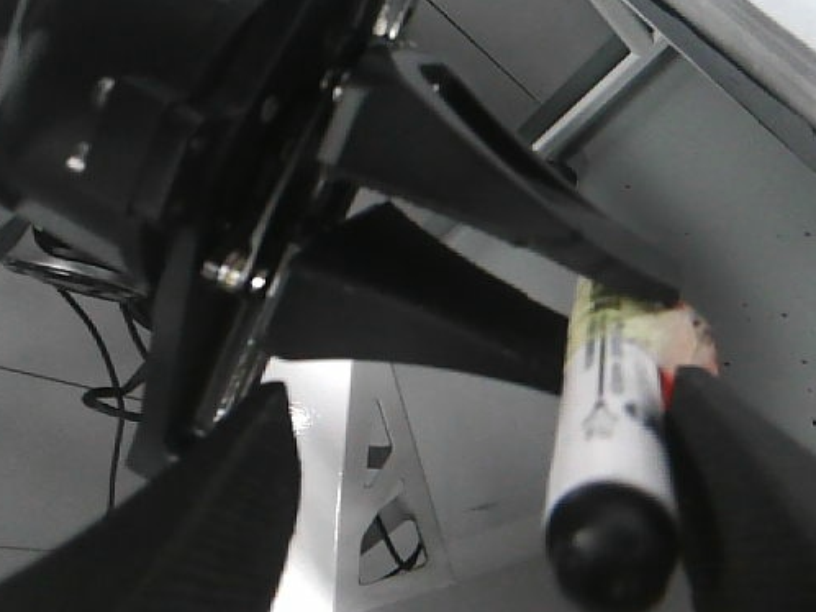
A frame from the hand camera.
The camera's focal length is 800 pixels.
The left-right offset of the marker with respect to the end effector is 0.5 in right.
In this image, the depth of the marker is roughly 3.5 in.
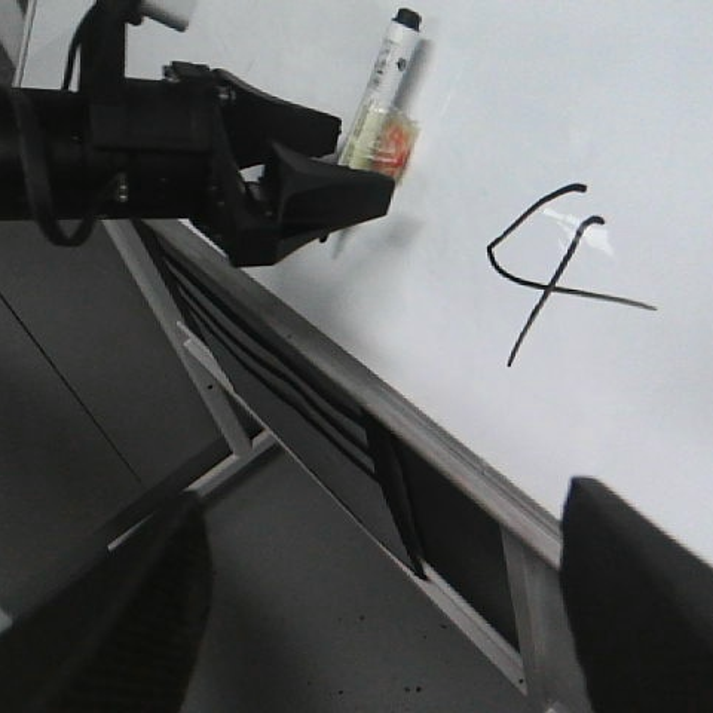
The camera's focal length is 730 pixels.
The left-right offset of the marker at x=400, y=43 with respect to the end effector is 0.5 in right.
In this image, the depth of the marker at x=400, y=43 is roughly 14.5 in.
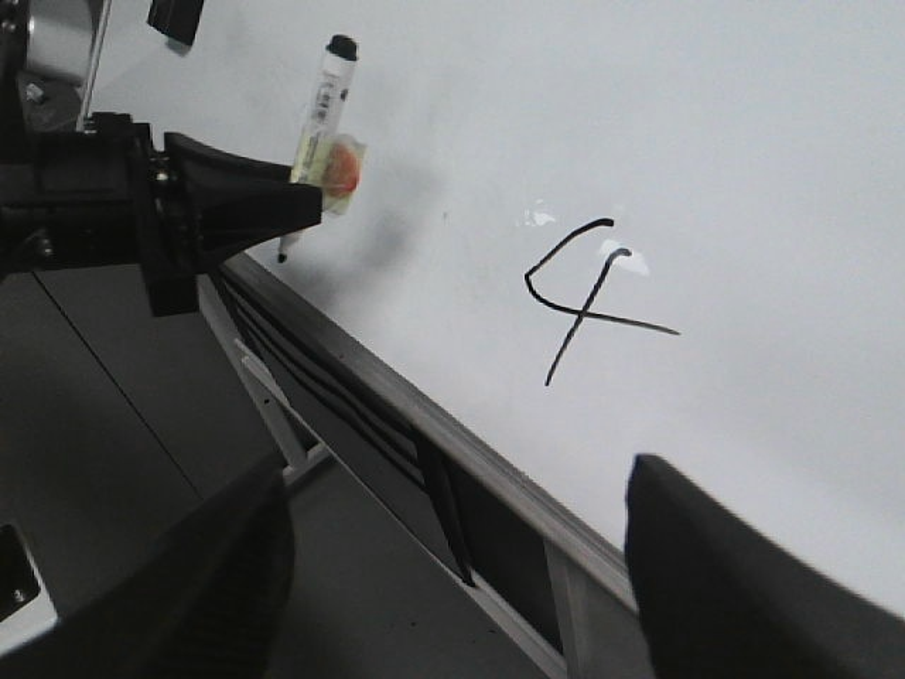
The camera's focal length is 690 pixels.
The left-right offset of the bare whiteboard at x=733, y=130 with respect to the end effector is 4.6 in right.
In this image, the depth of the bare whiteboard is roughly 11.5 in.
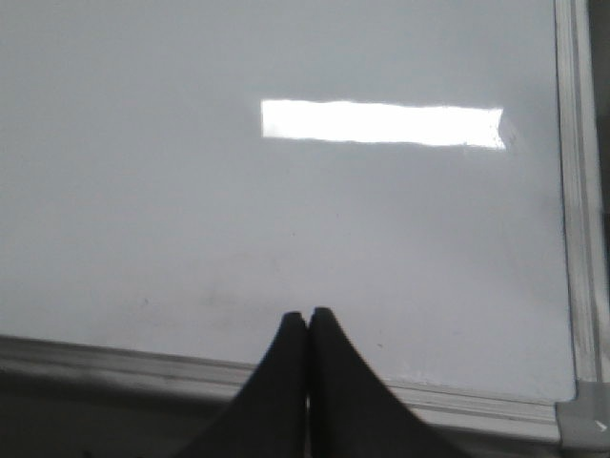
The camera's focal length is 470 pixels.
The left-right offset of the bare whiteboard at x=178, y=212 with respect to the end effector is 2.9 in left.
In this image, the depth of the bare whiteboard is roughly 10.5 in.
